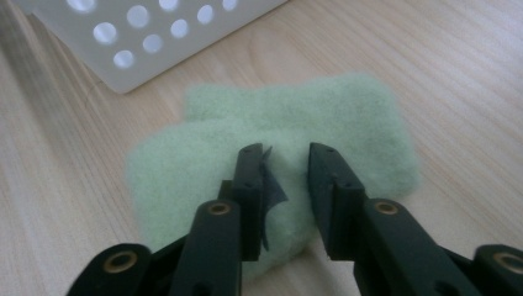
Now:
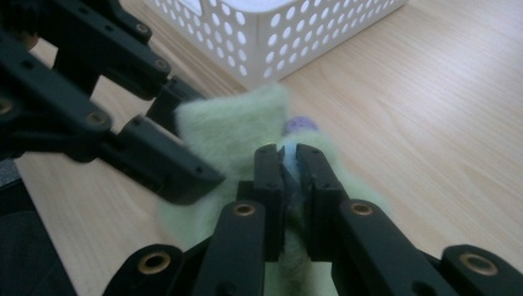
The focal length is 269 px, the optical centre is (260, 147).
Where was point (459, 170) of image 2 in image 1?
hidden
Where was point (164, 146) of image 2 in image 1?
moved
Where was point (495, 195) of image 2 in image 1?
out of view
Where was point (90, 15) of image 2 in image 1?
moved
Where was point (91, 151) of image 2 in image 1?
moved
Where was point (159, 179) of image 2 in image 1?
moved
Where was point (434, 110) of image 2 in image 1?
[442, 125]
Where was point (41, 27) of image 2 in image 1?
moved
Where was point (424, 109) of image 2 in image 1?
[422, 123]
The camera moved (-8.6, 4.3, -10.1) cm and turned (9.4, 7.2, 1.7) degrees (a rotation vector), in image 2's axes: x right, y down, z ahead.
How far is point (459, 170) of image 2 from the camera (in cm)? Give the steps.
Same point in image 1: hidden, so can't triangulate
Depth by eye ~ 20.8 cm
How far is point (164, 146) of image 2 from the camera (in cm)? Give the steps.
Same point in image 1: it moved, so can't triangulate
Depth by eye ~ 7.9 cm
